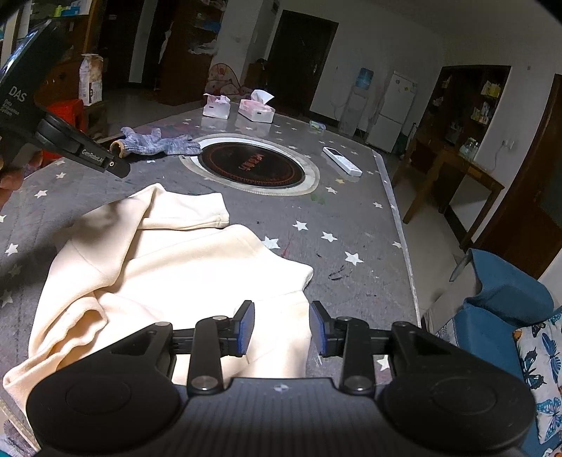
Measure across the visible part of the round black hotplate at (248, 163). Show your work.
Physical size ≈ 23.2 cm
Endpoints: (200, 155), (304, 174)
Apparent size = sqrt((304 - 200)^2 + (174 - 155)^2) = 106 px
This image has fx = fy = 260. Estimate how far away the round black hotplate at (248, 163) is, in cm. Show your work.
Depth = focal length * physical size / apparent size = 260 * 23.2 / 106 = 56.9 cm
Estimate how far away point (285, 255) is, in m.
0.34
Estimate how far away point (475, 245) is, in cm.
191.9
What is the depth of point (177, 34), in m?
2.58
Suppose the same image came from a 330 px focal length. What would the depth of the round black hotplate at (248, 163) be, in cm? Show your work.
Depth = focal length * physical size / apparent size = 330 * 23.2 / 106 = 72.2 cm
